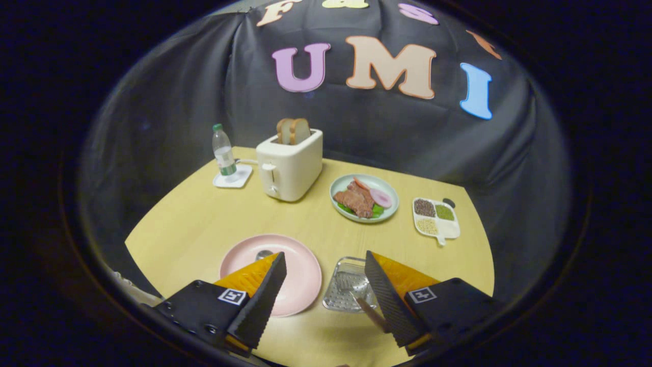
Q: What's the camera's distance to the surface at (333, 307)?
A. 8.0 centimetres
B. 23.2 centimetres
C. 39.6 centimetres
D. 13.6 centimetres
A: B
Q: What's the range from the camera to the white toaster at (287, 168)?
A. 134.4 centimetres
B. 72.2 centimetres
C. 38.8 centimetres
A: C
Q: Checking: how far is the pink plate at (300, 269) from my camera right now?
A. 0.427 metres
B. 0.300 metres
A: B
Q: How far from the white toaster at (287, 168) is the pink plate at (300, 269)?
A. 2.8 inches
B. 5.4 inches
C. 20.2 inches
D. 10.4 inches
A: D
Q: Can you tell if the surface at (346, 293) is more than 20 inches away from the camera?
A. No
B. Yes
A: A
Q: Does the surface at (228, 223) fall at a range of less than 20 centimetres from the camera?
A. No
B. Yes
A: A
